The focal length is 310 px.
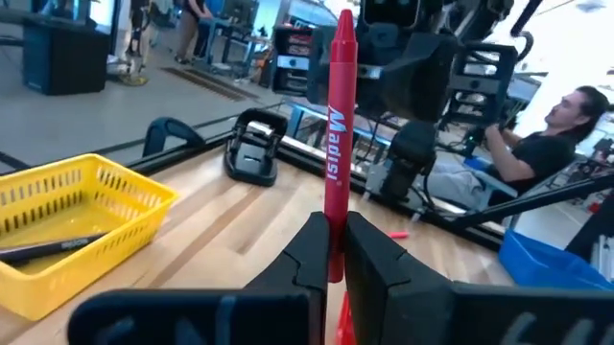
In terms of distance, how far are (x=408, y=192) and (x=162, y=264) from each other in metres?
0.49

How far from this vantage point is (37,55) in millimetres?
2524

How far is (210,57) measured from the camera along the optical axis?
5304mm

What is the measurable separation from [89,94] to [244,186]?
10.773 ft

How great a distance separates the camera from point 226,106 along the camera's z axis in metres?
4.17

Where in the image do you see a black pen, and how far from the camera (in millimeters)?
(48,246), 261 millimeters

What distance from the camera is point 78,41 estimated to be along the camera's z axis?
2.68 metres

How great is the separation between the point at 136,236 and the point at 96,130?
2.59 metres

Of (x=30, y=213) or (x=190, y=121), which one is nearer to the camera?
(x=30, y=213)

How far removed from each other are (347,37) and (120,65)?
435.4 cm

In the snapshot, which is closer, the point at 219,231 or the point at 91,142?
the point at 219,231

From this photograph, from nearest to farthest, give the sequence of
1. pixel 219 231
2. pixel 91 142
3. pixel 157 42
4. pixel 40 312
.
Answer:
pixel 40 312
pixel 219 231
pixel 91 142
pixel 157 42

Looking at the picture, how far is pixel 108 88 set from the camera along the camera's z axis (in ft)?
10.78

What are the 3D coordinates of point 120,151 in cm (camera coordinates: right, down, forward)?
(-134.8, -16.6, 220.4)

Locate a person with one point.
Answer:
(551,144)

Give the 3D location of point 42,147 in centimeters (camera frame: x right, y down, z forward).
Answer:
(-168.9, -17.8, 194.7)

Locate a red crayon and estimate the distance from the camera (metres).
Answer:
(338, 144), 0.092 metres

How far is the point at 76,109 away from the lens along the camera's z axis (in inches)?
101.43

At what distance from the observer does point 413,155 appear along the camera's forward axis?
1.964 feet

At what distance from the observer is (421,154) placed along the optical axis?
0.59 m
